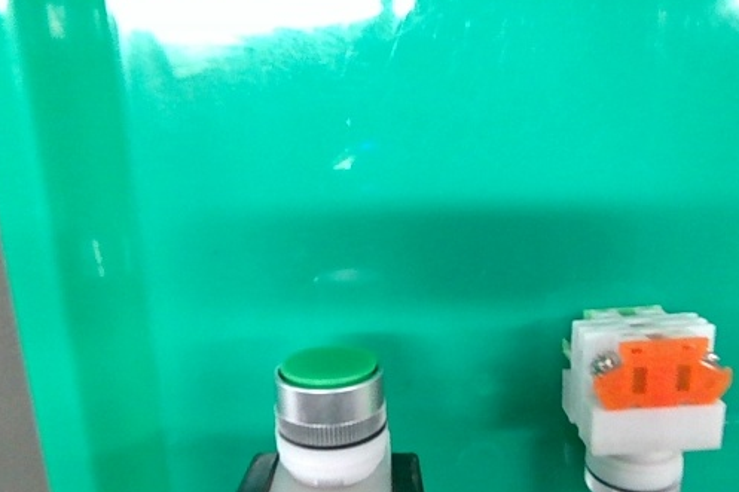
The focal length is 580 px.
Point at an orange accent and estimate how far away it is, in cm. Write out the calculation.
Location: (663, 370)
Edge pixels: (594, 376), (731, 369)
Apparent size = √((731 − 594)² + (376 − 369)²) = 137 px
Physical size ≈ 3.7 cm
Depth = focal length × physical size ÷ apparent size = 580 × 3.7 ÷ 137 = 15.7 cm
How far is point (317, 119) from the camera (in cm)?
16.6
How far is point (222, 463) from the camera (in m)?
0.20
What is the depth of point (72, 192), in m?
0.15
